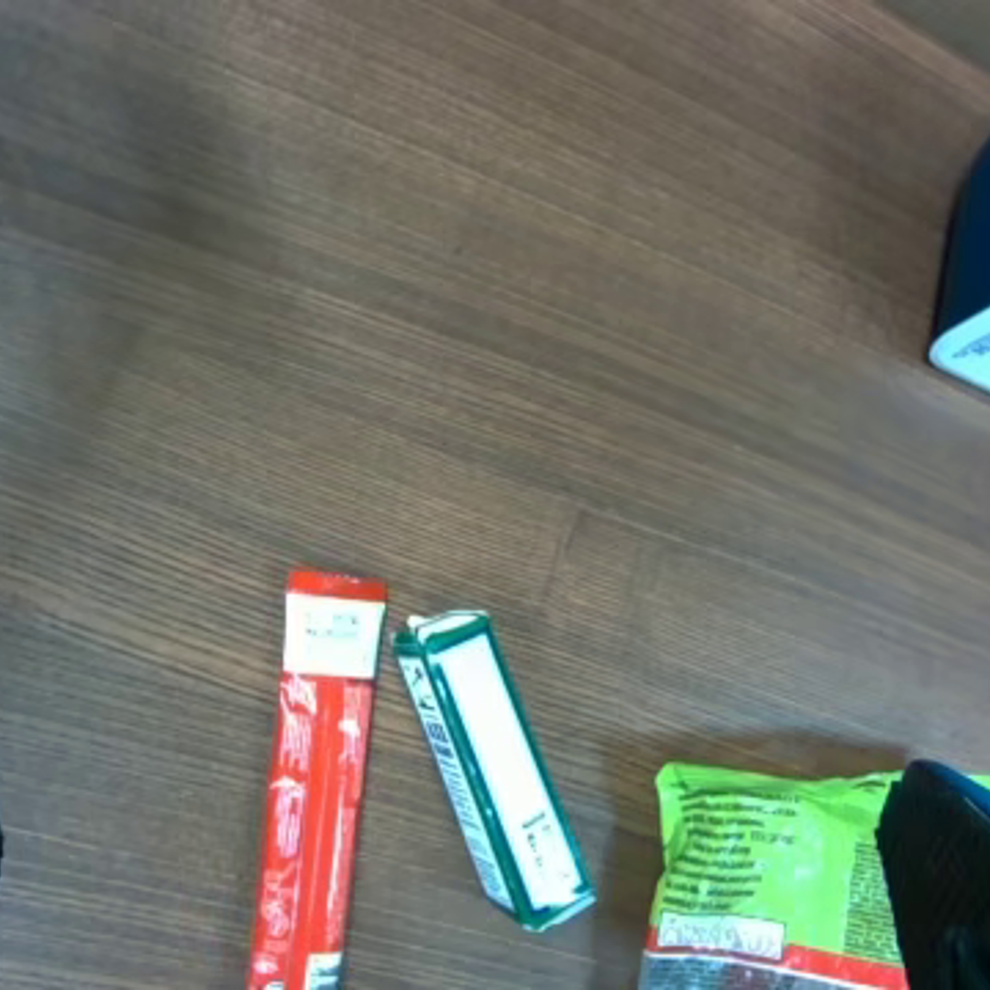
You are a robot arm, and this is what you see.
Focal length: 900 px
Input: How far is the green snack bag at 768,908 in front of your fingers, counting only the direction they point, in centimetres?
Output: ~14.1 centimeters
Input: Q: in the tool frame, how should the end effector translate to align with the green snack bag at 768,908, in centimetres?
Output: right by 11.2 centimeters, down by 18.9 centimeters
